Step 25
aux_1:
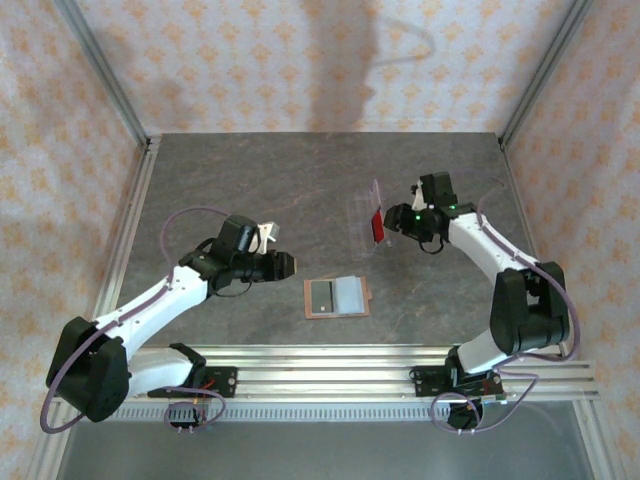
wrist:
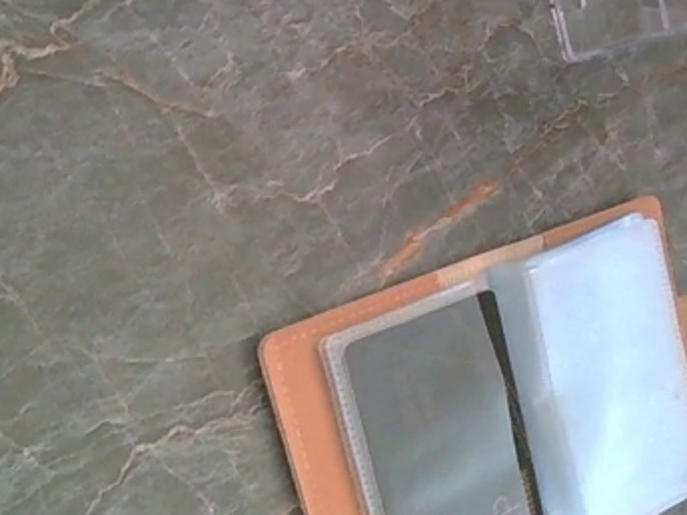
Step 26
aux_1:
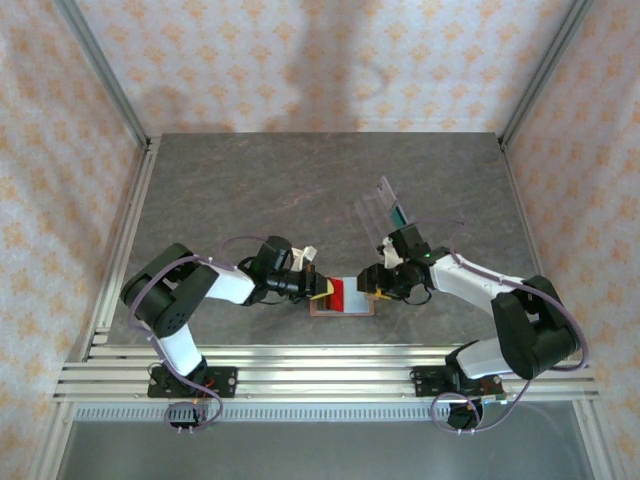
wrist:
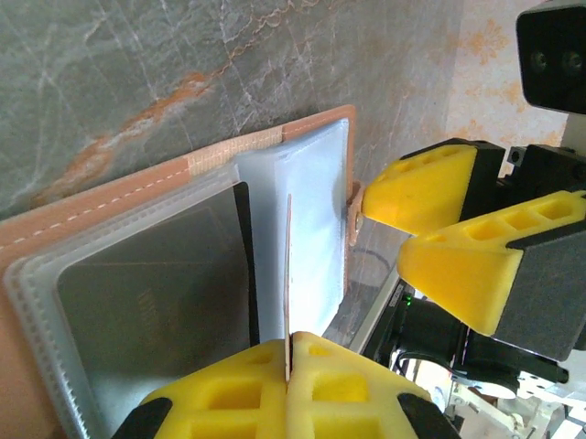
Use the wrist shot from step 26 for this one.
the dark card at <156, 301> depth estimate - 86 mm.
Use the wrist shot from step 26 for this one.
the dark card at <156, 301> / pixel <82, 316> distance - 18 mm.
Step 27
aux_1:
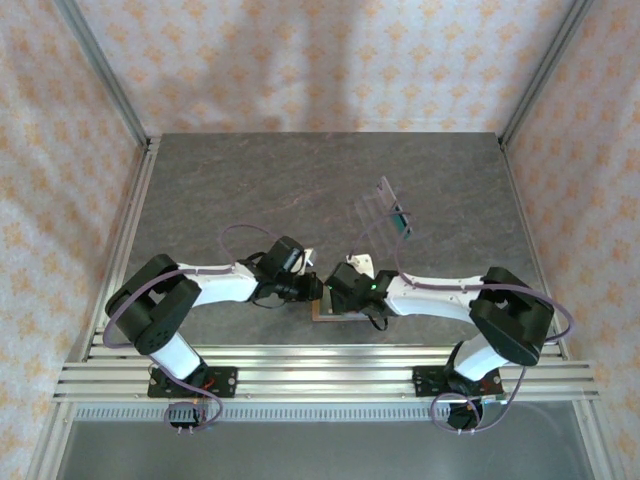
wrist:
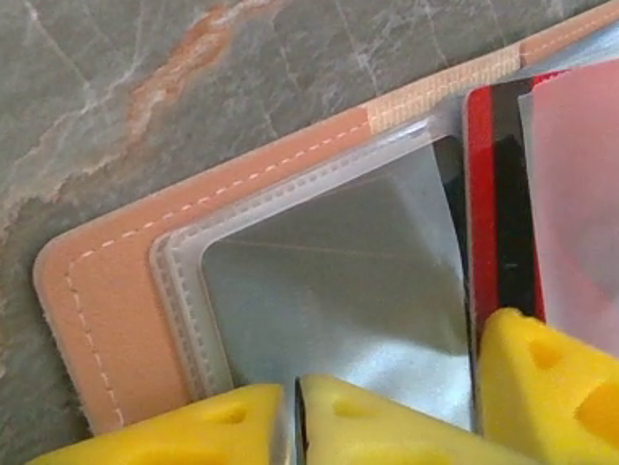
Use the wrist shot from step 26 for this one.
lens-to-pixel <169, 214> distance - 86 mm.
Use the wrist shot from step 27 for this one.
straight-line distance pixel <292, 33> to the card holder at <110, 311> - 49 mm.
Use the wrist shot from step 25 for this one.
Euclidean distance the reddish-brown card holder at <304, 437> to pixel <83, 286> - 64 mm.
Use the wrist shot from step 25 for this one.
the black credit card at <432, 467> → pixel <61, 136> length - 124 mm.
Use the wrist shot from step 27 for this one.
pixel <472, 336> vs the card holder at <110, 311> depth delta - 38 mm.
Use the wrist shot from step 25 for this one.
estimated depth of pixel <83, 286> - 181 mm.
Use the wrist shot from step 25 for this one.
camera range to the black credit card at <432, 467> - 213 mm.
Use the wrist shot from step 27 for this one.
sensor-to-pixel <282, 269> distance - 98 mm.
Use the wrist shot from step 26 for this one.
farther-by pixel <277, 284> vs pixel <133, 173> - 44 mm.
